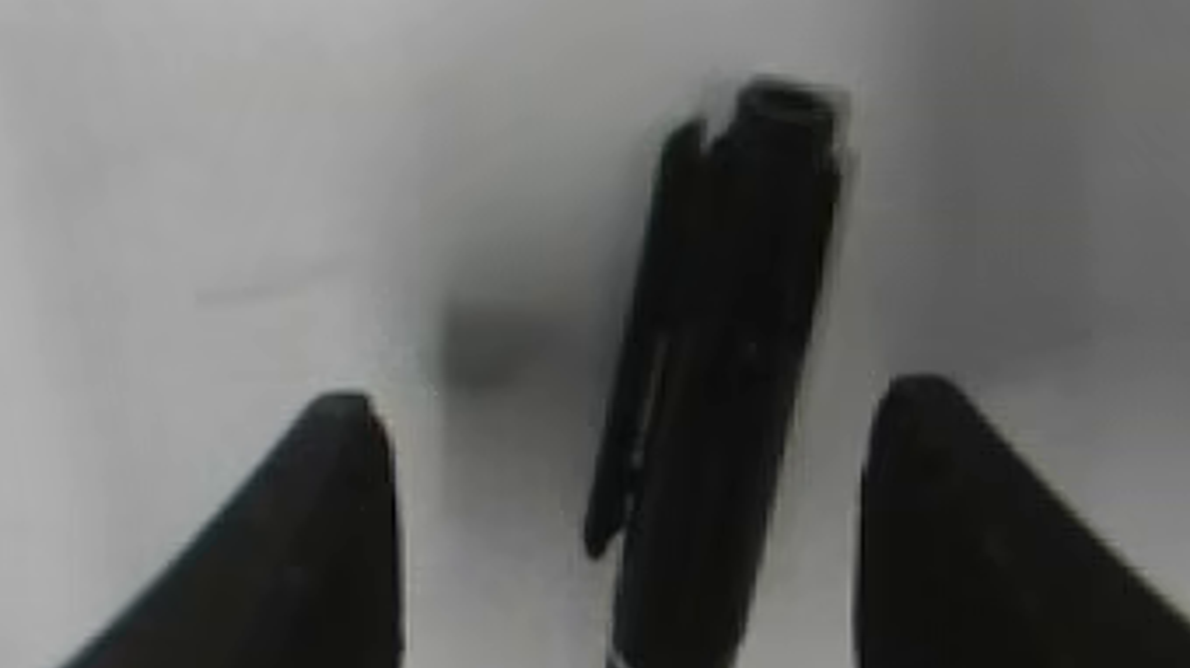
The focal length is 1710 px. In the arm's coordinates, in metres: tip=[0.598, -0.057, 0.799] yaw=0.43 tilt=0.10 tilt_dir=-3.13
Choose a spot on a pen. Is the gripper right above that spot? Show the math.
Pen: pixel (708, 512)
Spot straight below the gripper: (643, 453)
Offset right in the image ≈ 0.005 m
Offset up in the image ≈ -0.004 m
Image right, in the arm's axes = (cos(yaw), sin(yaw)) = (cos(0.43), sin(0.43)) = (0.909, 0.417)
Image up, in the arm's axes = (-sin(yaw), cos(yaw)) = (-0.417, 0.909)
Move = offset right × image right + offset up × image up = 0.005 × (0.909, 0.417) + (-0.004) × (-0.417, 0.909) = (0.006, -0.002) m
Goal = tip + move = (0.598, -0.057) + (0.006, -0.002) = (0.604, -0.059) m
Length of the move = √(0.006² + (-0.002)²) = 0.006 m
Lined up (within 0.02 m)? 0.006 < 0.02, so yes
